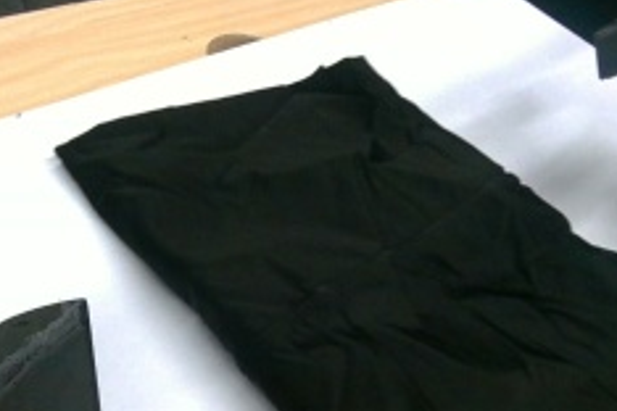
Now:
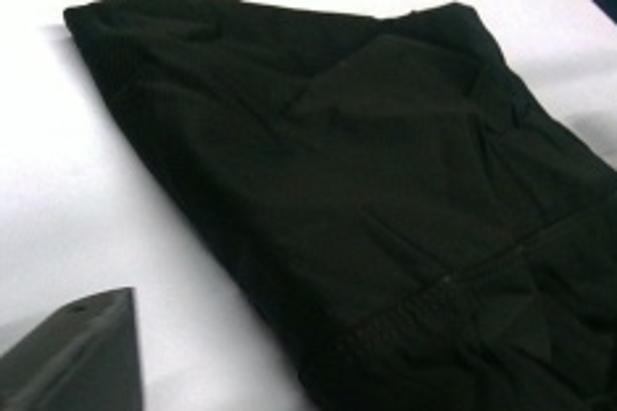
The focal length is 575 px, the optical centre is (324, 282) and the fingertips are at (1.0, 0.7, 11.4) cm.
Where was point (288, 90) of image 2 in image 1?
[220, 165]
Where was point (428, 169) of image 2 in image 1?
[329, 202]
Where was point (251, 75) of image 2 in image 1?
[189, 162]
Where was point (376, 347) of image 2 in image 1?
[275, 341]
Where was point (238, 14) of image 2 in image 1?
[174, 118]
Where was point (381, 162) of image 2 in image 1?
[292, 204]
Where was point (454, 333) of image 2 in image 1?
[324, 323]
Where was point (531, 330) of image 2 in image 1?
[397, 309]
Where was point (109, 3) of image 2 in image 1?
[81, 139]
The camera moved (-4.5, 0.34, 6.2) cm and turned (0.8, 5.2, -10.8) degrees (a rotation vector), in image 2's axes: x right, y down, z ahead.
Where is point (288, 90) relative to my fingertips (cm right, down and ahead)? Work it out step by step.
Same point in image 1: (220, 165)
Lens distortion: small
With the camera's turn undone = (220, 165) rotated by (-0.8, -5.2, 10.8) degrees = (189, 149)
Shift in x = 189 - 288 = -99 px
Pixels from centre = 189 - 324 = -135 px
Depth = (focal length * move right - pixels from centre * move ahead) / shift = (575 * (-4.5) - (-135) * 6.2) / (-99) = (-2587.5 - (-837)) / (-99) = -1750.5 / (-99) = 17.7 cm
Right of the camera = (x - centre x) * depth / focal length = (288 - 324) * 17.7 / 575 = -1.1 cm
Down from the camera = (y - centre y) * depth / focal length = (90 - 282) * 17.7 / 575 = -5.9 cm
From the fingertips = (right, down, depth) - fingertips = (-1.1, -5.9, 17.7) - (1.0, 0.7, 11.4) = (-2.1, -6.6, 6.3) cm
Between the fingers? no
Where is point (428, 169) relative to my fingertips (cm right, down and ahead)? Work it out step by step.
Same point in image 1: (329, 202)
Lens distortion: small
With the camera's turn undone = (329, 202) rotated by (-0.8, -5.2, 10.8) degrees = (291, 207)
Shift in x = 291 - 428 = -137 px
Pixels from centre = 291 - 324 = -33 px
Depth = (focal length * move right - pixels from centre * move ahead) / shift = (575 * (-4.5) - (-33) * 6.2) / (-137) = (-2587.5 - (-204.6)) / (-137) = -2382.9 / (-137) = 17.4 cm
Right of the camera = (x - centre x) * depth / focal length = (428 - 324) * 17.4 / 575 = 3.1 cm
Down from the camera = (y - centre y) * depth / focal length = (169 - 282) * 17.4 / 575 = -3.4 cm
From the fingertips = (right, down, depth) - fingertips = (3.1, -3.4, 17.4) - (1.0, 0.7, 11.4) = (2.1, -4.1, 6.0) cm
Between the fingers? no
